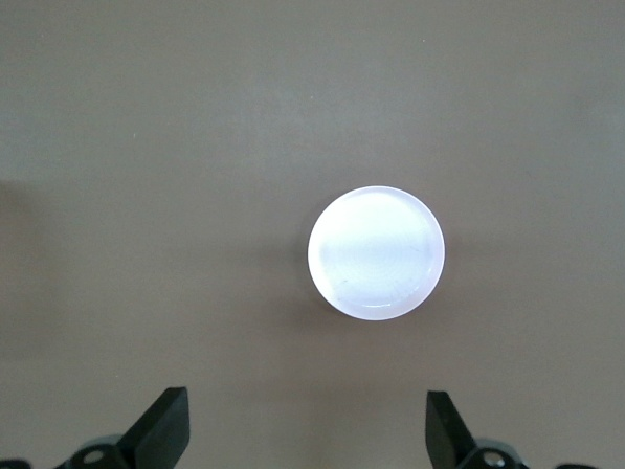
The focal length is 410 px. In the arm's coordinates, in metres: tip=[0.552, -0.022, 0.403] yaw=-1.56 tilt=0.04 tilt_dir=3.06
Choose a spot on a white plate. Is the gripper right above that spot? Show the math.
White plate: at (375, 250)
Where the gripper would land: (327, 251)
Gap right in the image ≈ 0.066 m
Gap up in the image ≈ -0.001 m
Image right, in the arm's axes = (cos(yaw), sin(yaw)) = (cos(-1.56), sin(-1.56)) = (0.011, -1.000)
Image up, in the arm's axes = (-sin(yaw), cos(yaw)) = (1.000, 0.011)
Move = gap right · image right + gap up · image up = 0.066 · (0.011, -1.000) + (-0.001) · (1.000, 0.011) = (0.000, -0.066) m
New position = tip + move = (0.552, -0.022) + (0.000, -0.066) = (0.552, -0.088) m
Length of the move = √(0.000² + (-0.066)²) = 0.066 m
Lined up (within 0.02 m)? 0.066 ≥ 0.02, so no
